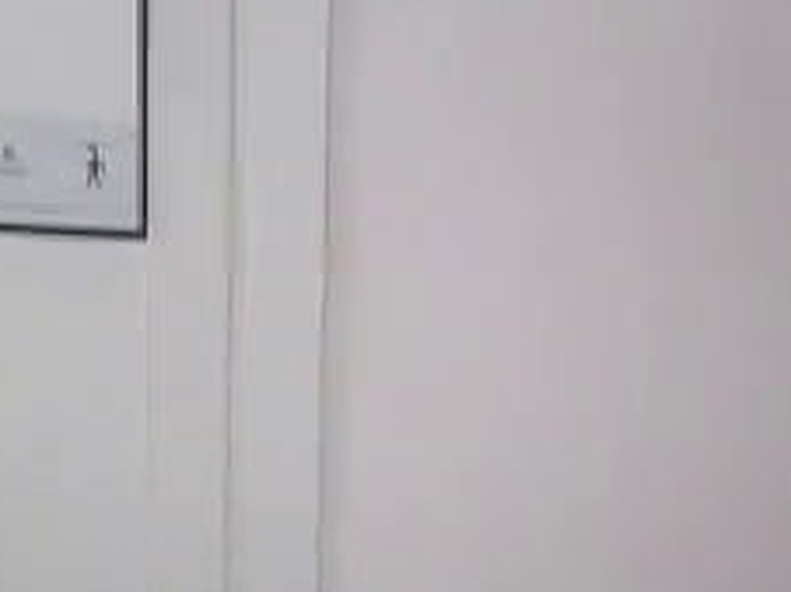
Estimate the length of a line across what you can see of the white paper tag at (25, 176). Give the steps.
Physical span ~ 6.6 cm
Endpoints: (22, 223), (31, 118)
Apparent span = sqrt((31 - 22)**2 + (223 - 118)**2) = 105 px
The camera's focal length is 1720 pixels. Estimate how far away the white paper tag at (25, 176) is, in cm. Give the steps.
Distance from the camera = focal length * physical span / apparent span = 1720 * 6.6 / 105 = 108.1 cm
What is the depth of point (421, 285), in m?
1.096
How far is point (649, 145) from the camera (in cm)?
107.0
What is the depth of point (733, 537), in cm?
110.0
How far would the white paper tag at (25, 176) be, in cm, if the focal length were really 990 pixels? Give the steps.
Distance from the camera = focal length * physical span / apparent span = 990 * 6.6 / 105 = 62.2 cm
